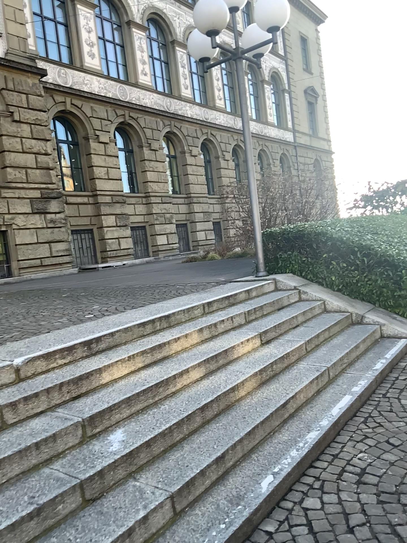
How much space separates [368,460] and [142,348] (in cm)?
189

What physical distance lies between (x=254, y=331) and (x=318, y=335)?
29.3 inches

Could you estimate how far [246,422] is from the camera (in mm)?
3139

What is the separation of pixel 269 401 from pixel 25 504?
1.92 metres

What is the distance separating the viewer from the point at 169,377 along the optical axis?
3.52m

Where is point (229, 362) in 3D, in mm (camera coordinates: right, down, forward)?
(234, 863, 4004)

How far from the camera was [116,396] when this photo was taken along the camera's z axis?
306 cm

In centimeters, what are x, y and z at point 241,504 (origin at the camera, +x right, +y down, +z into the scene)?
(21, 128, 241)

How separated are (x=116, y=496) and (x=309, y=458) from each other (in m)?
1.30

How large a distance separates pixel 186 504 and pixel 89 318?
2.60m

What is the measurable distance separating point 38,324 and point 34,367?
1453 millimetres

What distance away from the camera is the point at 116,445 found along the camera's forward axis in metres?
2.63

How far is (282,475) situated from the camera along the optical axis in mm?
2672

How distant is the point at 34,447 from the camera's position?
2.52 metres

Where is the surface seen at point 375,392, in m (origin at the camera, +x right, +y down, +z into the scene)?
(1.52, 1.11, 3.96)

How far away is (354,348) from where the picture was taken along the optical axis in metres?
4.75

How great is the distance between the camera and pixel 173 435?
295 centimetres

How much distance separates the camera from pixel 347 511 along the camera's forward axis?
2.43 m
